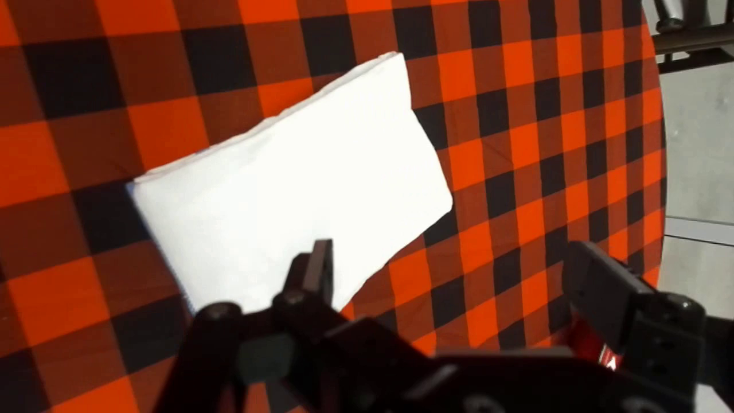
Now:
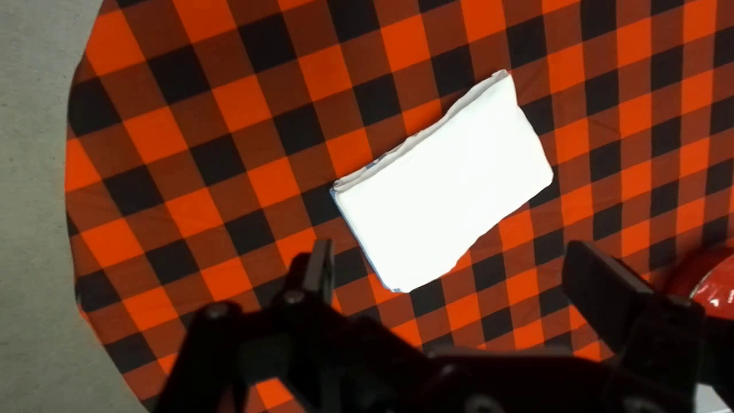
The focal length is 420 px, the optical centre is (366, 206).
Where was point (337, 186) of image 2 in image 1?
[141, 177]
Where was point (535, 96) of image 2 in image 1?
[427, 100]
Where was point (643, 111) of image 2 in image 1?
[532, 142]
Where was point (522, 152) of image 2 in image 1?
[416, 165]
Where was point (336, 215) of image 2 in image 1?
[138, 237]
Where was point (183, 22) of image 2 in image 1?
out of view
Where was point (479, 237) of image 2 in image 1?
[366, 282]
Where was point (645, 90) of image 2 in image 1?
[532, 118]
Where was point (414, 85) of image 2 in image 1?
[276, 52]
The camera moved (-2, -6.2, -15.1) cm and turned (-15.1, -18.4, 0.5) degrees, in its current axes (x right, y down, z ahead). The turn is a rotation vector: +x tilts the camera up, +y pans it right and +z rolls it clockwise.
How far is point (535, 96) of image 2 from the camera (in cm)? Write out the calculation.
Same point in image 1: (427, 100)
Lens distortion: small
With the camera's turn undone = (427, 100) rotated by (15.1, 18.4, -0.5) degrees = (593, -53)
Shift in y = -53 - 96 = -149 px
Pixels from centre = -53 - 206 = -259 px
Depth = (focal length * move down - pixels from centre * move ahead) / shift = (420 * (-6.2) - (-259) * (-15.1)) / (-149) = (-2604 - 3910.9) / (-149) = -6514.9 / (-149) = 43.7 cm
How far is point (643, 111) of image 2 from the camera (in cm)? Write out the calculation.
Same point in image 1: (532, 142)
Lens distortion: small
With the camera's turn undone = (532, 142) rotated by (15.1, 18.4, -0.5) degrees = (745, -13)
Shift in y = -13 - 111 = -124 px
Pixels from centre = -13 - 206 = -219 px
Depth = (focal length * move down - pixels from centre * move ahead) / shift = (420 * (-6.2) - (-219) * (-15.1)) / (-124) = (-2604 - 3306.9) / (-124) = -5910.9 / (-124) = 47.7 cm
